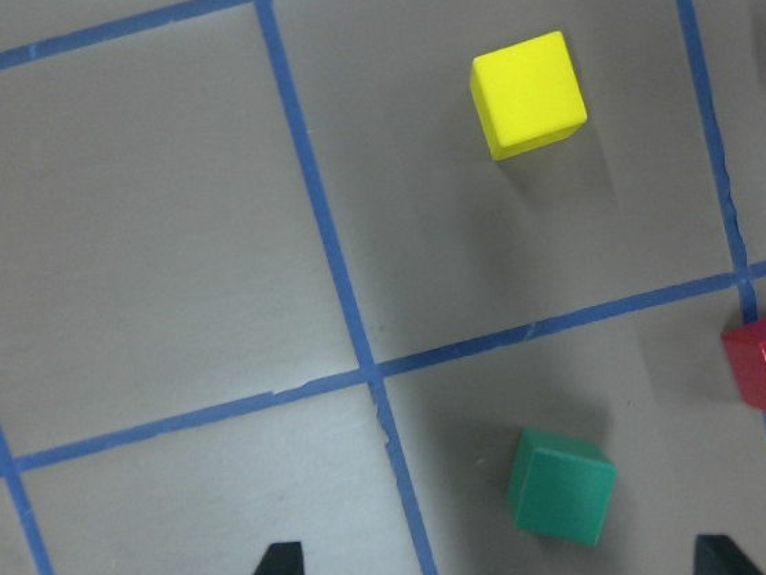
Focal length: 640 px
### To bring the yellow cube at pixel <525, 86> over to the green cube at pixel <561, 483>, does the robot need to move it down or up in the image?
down

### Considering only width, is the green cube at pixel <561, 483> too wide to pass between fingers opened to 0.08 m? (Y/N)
N.

